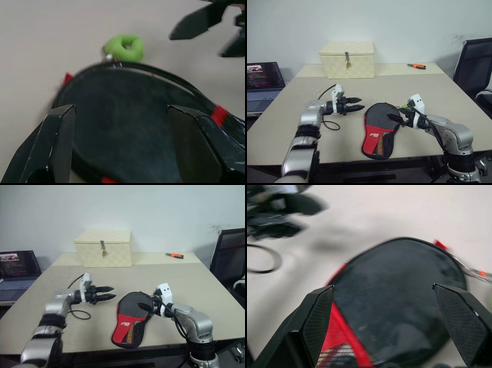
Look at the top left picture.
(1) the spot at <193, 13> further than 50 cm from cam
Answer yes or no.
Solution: No.
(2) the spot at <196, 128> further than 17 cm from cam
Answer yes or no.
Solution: No.
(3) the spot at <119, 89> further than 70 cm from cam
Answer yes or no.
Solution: No.
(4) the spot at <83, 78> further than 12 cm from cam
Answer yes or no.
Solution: Yes.
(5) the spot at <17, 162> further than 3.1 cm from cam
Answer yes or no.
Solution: Yes.
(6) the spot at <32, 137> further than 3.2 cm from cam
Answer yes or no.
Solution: Yes.
